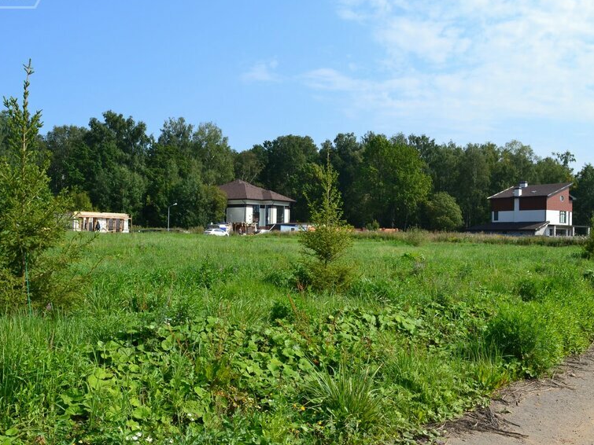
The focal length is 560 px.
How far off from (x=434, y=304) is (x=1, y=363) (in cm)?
691

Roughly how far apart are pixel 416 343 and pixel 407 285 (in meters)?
4.66

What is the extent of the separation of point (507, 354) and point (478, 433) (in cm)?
261

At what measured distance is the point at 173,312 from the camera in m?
6.75

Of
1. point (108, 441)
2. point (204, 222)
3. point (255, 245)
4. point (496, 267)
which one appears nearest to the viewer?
point (108, 441)

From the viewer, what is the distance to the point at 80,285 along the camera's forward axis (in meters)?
7.92

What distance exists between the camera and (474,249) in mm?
34533

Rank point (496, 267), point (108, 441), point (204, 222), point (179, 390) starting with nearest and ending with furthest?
point (108, 441)
point (179, 390)
point (496, 267)
point (204, 222)

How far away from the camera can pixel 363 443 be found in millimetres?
4961

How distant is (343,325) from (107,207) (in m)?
69.3

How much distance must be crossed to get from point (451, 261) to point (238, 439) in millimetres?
17603

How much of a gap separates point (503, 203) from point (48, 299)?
258 feet

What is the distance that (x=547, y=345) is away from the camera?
8.01 m

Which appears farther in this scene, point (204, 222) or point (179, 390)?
point (204, 222)

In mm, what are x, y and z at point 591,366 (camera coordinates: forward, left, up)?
(8172, -4281, -2105)

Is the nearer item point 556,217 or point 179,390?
point 179,390

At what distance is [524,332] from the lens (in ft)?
25.9

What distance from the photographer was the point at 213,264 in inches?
596

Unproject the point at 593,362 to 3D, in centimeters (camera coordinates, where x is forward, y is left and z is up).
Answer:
(839, -443, -210)

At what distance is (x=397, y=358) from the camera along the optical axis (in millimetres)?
6610

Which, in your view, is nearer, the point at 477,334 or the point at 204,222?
the point at 477,334

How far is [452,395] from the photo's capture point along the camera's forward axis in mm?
6229

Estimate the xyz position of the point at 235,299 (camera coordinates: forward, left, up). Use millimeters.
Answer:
(9371, 1039, -1313)
